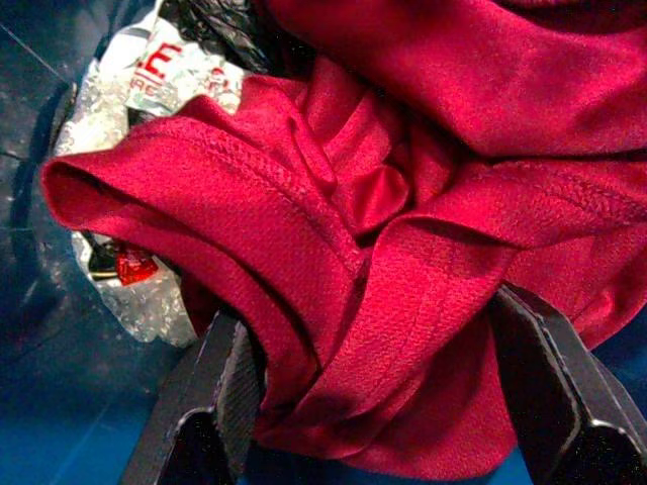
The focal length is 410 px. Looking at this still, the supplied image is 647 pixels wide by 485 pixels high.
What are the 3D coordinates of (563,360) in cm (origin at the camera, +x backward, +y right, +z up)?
(-7.5, 4.3, -2.2)

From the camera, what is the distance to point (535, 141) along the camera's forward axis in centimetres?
9.6

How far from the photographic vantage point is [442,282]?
93 millimetres

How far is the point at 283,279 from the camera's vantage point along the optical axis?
8.4 cm

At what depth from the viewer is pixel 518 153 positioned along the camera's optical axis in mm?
99

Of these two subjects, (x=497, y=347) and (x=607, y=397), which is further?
(x=497, y=347)

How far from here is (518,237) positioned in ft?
0.31

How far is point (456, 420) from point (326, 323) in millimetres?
54

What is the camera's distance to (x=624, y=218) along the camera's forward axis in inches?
3.76

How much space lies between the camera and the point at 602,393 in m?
0.07

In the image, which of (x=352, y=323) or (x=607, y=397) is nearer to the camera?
(x=607, y=397)

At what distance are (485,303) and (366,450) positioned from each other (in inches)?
2.32

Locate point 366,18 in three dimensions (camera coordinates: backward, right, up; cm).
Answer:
(-10.0, 0.9, 5.4)

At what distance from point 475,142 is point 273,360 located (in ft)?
0.23

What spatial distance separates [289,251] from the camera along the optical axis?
0.09 meters

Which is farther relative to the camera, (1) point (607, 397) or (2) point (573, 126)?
(2) point (573, 126)

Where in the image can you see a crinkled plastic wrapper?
(153,91)

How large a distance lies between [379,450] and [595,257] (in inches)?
3.34
